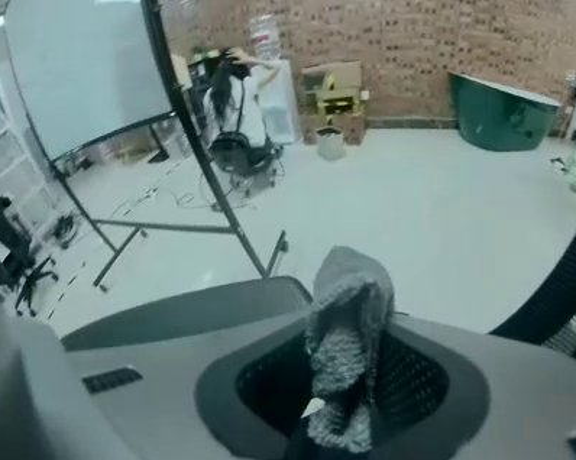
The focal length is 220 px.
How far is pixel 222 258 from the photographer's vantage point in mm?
1440

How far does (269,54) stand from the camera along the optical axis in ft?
5.893

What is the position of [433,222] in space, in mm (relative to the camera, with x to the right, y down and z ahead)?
(876, -34, 1131)

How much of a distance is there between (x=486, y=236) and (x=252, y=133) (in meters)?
1.725

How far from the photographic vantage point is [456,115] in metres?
1.586

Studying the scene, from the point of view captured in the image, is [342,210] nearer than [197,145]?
No

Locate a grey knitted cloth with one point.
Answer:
[348,337]

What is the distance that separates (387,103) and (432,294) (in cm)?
195.0

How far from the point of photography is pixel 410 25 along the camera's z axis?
1.282m

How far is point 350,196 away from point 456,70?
173.5cm

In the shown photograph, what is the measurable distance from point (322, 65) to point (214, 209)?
1.600 m

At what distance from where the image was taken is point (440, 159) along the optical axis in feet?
4.860

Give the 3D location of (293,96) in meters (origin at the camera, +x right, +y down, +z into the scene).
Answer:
(-0.003, -1.415, 2.094)

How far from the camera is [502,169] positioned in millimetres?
1189

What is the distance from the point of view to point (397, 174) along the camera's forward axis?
1504 mm

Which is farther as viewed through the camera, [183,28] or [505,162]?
[183,28]

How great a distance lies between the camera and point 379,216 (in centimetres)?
128.6

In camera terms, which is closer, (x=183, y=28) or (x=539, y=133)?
(x=539, y=133)
